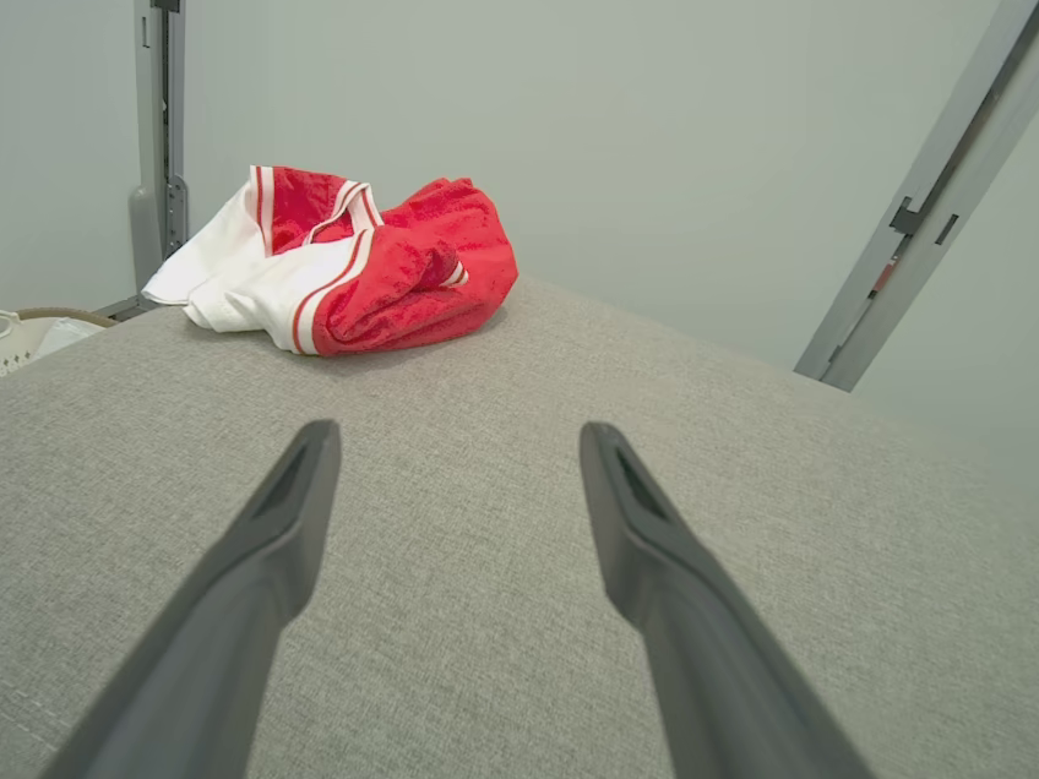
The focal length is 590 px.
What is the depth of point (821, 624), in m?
0.25
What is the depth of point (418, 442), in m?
0.30
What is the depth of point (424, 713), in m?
0.20
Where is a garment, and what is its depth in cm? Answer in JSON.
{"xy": [319, 270], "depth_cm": 34.5}
